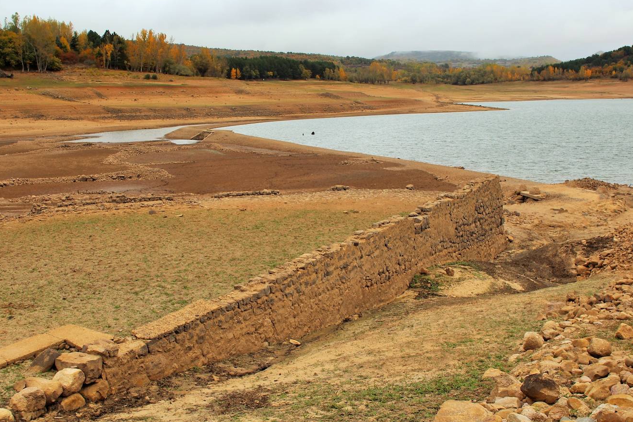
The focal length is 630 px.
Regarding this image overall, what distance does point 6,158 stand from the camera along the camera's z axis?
29.9 m

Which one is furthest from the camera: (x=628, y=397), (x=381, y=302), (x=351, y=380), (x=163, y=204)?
(x=163, y=204)

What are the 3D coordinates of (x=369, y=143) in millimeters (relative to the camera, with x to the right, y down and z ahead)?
(3948, -5022, 46535)

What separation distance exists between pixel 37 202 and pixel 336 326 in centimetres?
1256

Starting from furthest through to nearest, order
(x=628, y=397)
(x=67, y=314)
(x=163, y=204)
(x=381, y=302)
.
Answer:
(x=163, y=204) > (x=381, y=302) > (x=67, y=314) > (x=628, y=397)

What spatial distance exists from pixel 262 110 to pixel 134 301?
197ft

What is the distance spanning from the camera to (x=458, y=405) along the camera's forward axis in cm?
507

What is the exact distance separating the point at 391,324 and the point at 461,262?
476 centimetres

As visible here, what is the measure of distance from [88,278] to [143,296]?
1.50 metres

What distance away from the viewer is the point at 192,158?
1248 inches

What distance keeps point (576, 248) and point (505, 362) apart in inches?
380

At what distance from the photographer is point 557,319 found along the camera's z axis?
25.8 ft

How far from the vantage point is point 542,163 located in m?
36.2

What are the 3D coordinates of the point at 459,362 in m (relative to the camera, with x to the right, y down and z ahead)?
(1.58, 1.68, 6.94)

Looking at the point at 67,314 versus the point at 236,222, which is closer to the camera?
the point at 67,314

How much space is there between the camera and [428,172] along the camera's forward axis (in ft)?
87.8

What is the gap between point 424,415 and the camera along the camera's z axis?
5.57 m

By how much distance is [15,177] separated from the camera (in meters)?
24.7

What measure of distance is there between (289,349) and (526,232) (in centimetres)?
1070

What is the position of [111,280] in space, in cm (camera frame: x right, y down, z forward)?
(-345, 117, 1053)

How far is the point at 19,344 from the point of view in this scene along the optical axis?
7.47 meters

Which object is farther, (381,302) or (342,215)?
(342,215)
